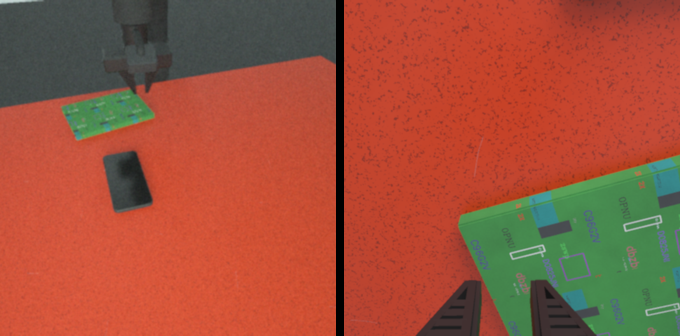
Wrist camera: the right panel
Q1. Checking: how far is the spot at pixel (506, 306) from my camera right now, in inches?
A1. About 9.9 in.

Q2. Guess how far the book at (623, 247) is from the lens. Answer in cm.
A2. About 22.7 cm.

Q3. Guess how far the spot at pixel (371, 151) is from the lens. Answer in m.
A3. About 0.220 m.

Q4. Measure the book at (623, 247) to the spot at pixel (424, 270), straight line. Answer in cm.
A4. About 12.9 cm.

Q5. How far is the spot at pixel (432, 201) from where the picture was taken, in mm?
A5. About 232 mm.

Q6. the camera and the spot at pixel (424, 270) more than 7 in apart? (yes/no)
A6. Yes.

